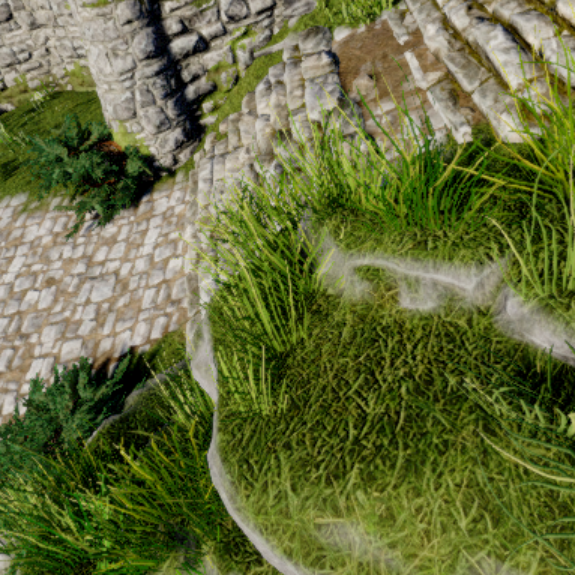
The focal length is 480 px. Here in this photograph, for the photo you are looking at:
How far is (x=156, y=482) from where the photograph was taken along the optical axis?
3182 millimetres

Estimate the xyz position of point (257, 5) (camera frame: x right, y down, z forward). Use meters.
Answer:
(-0.51, -4.95, 8.09)

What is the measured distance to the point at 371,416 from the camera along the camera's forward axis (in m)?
2.20

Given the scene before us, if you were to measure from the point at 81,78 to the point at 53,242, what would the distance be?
6.19m

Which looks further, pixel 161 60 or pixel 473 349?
pixel 161 60

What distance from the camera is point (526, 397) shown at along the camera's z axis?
6.62 ft

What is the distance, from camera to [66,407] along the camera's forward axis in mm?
6192

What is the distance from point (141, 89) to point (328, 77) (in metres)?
3.64

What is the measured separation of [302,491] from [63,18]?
13.5 metres

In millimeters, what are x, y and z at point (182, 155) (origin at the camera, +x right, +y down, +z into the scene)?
(-1967, -2541, 9121)

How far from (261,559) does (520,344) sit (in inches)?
77.2

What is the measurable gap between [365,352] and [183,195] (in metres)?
6.87

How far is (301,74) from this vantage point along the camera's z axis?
23.4 ft

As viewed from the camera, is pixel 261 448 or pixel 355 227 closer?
pixel 261 448

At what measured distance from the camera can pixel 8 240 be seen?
9.61 metres

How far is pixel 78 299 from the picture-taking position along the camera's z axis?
8152 mm

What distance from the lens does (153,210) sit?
8761mm

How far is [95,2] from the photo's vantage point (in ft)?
24.8

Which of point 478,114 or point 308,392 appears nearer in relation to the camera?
point 308,392

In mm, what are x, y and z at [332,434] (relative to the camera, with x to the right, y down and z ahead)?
(214, 661, 2238)

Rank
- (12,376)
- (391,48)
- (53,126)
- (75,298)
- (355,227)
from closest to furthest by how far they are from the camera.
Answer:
1. (355,227)
2. (391,48)
3. (12,376)
4. (75,298)
5. (53,126)

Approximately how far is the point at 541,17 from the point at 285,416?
4818 millimetres

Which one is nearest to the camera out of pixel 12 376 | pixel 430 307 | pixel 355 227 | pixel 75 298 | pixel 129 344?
pixel 430 307
